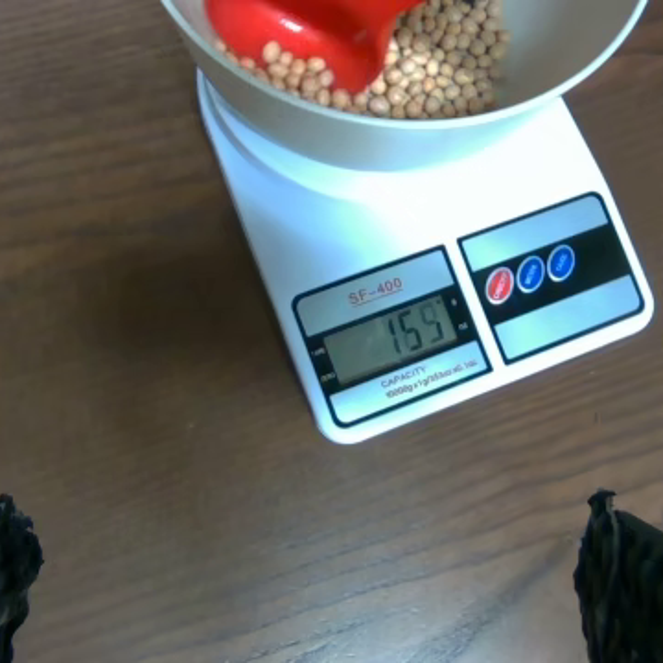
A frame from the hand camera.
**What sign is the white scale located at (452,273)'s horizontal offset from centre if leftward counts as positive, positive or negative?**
Negative

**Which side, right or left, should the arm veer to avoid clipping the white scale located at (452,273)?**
Left

